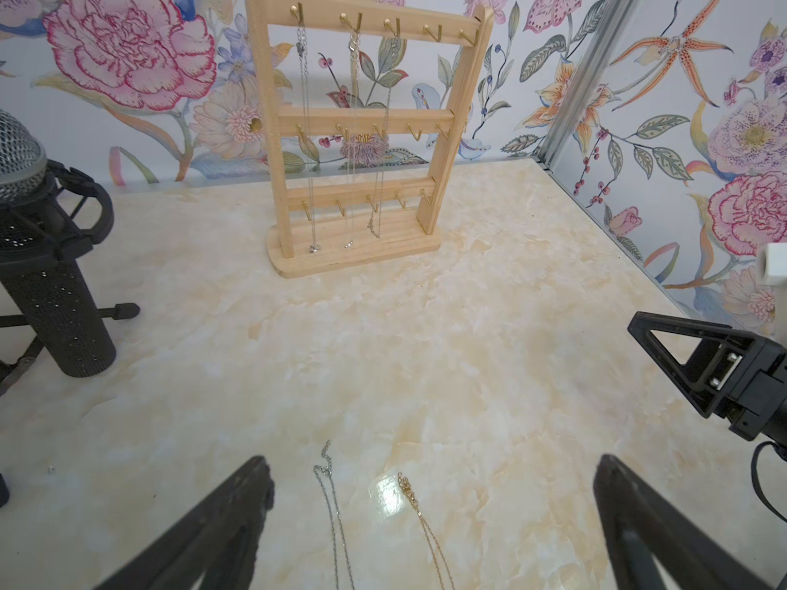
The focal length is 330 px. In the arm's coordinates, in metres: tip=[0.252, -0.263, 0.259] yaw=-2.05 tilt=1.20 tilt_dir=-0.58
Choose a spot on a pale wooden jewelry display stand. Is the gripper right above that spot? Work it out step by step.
Pale wooden jewelry display stand: pixel (407, 230)
Spot straight below the gripper: (364, 556)
Gap right in the picture ≈ 0.014 m
Gap up in the picture ≈ 0.376 m
Picture right, in the arm's axes = (cos(yaw), sin(yaw)) = (cos(-2.05), sin(-2.05)) = (-0.461, -0.887)
Picture up, in the arm's axes = (-sin(yaw), cos(yaw)) = (0.887, -0.461)
Move = gap right · picture right + gap up · picture up = 0.014 · (-0.461, -0.887) + 0.376 · (0.887, -0.461) = (0.327, -0.186) m
New position = tip + move = (0.252, -0.263) + (0.327, -0.186) = (0.579, -0.449) m
Length of the move = √(0.327² + (-0.186)²) = 0.376 m
Lined up (within 0.02 m)? 0.376 ≥ 0.02, so no
